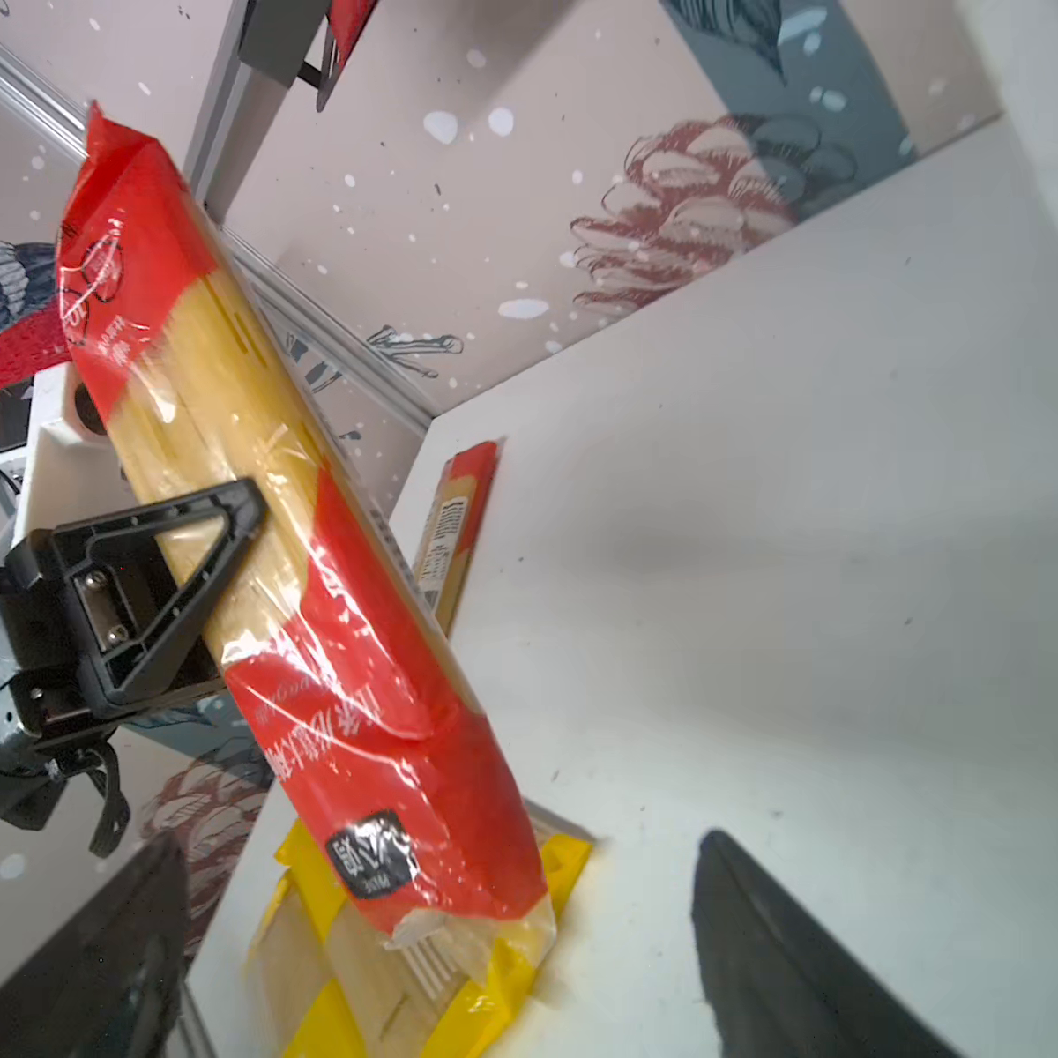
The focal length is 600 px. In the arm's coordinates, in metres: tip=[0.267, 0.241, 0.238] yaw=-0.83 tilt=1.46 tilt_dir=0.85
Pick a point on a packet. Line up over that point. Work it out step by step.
Packet: pixel (296, 587)
Where the gripper would land: below the picture
Offset right in the picture ≈ -0.058 m
Offset up in the picture ≈ 0.100 m
Picture right, in the arm's axes = (cos(yaw), sin(yaw)) = (cos(-0.83), sin(-0.83)) = (0.675, -0.738)
Picture up, in the arm's axes = (-sin(yaw), cos(yaw)) = (0.738, 0.675)
Move = offset right · picture right + offset up · picture up = -0.058 · (0.675, -0.738) + 0.100 · (0.738, 0.675) = (0.035, 0.110) m
New position = tip + move = (0.267, 0.241) + (0.035, 0.110) = (0.302, 0.351) m
Distance to move = √(0.035² + 0.110²) = 0.115 m
Lined up to begin with (within 0.02 m)? 0.115 ≥ 0.02, so no
